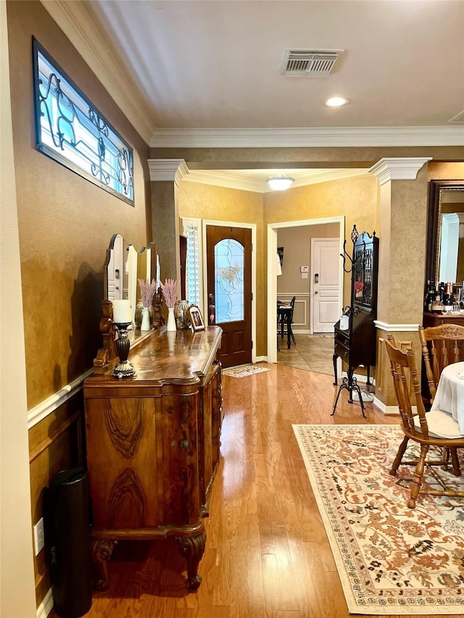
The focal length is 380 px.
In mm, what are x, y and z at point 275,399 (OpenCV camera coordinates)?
(498, 1029, 4289)

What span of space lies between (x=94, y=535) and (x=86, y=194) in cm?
168

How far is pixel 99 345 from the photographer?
7.36ft

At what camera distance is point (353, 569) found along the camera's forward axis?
1.83 meters

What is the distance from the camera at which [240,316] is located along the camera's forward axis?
18.8 feet

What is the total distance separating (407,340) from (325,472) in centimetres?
176

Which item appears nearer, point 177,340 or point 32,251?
point 32,251

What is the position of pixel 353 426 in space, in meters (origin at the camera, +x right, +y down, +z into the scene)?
(1.13, 1.09, 3.52)

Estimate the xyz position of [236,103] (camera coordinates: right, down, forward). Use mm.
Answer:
(37, -1630, 2990)

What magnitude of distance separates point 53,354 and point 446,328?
2.76m

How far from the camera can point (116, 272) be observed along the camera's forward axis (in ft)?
7.20

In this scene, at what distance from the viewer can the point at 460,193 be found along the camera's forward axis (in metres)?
4.06

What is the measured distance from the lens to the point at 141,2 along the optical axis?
187 centimetres

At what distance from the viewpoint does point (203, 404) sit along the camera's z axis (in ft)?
5.84

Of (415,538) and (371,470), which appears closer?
(415,538)

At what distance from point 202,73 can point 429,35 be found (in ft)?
4.55

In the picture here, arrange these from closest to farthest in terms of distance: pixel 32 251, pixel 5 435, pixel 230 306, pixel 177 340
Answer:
1. pixel 5 435
2. pixel 32 251
3. pixel 177 340
4. pixel 230 306

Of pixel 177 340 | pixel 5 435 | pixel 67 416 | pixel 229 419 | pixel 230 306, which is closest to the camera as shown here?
pixel 5 435

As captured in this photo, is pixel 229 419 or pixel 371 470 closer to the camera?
pixel 371 470

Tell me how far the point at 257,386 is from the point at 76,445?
3108 millimetres

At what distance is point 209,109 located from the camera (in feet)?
10.2

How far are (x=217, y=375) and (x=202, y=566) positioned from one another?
1.15 metres

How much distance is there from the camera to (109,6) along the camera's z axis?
1881 millimetres
